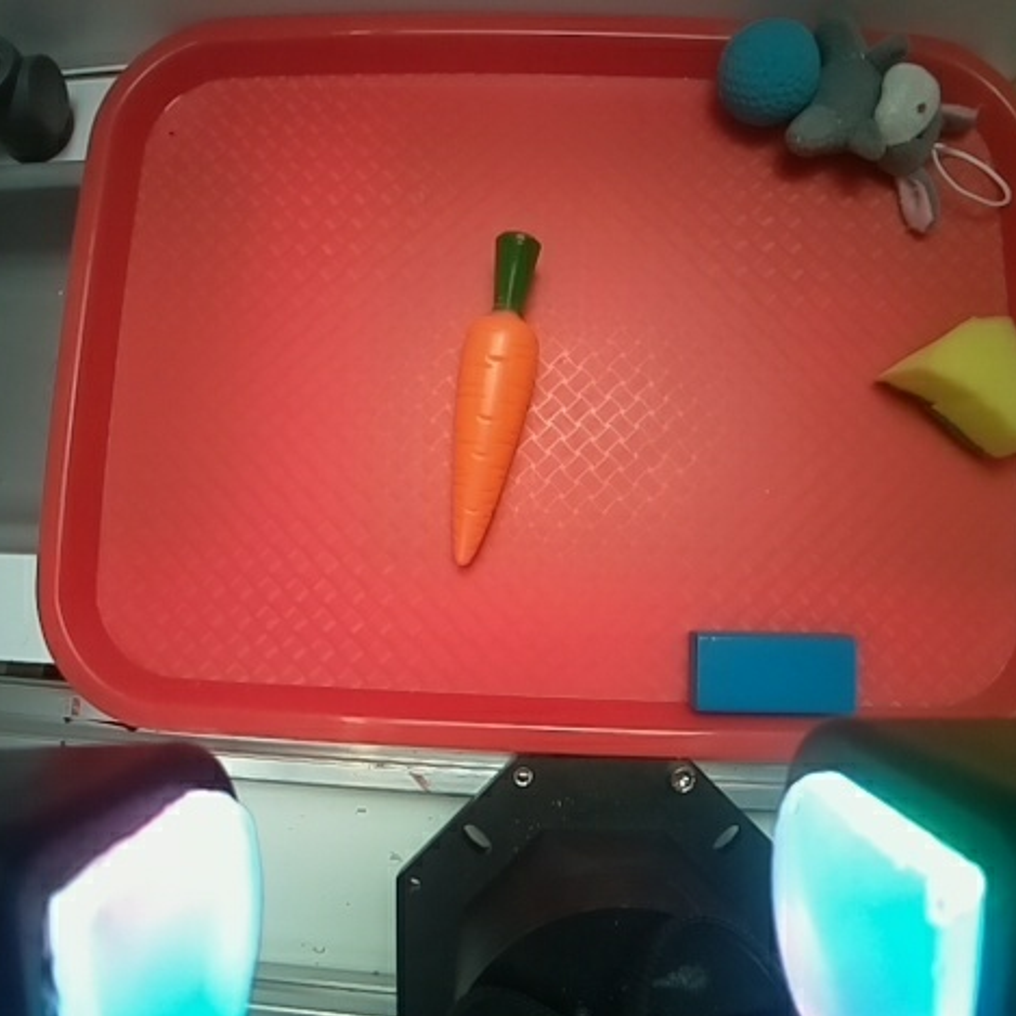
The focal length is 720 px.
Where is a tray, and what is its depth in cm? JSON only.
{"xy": [269, 629], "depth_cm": 29.4}
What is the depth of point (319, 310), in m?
0.31
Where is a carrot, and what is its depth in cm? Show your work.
Pixel: (490, 425)
Opposite edges: (470, 561), (517, 233)
Apparent size = sqrt((517 - 470)**2 + (561 - 233)**2) = 331 px
Physical size ~ 13.5 cm
Distance from the camera = focal length * physical size / apparent size = 720 * 13.5 / 331 = 29.4 cm
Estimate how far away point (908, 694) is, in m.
0.28
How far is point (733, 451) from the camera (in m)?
0.30
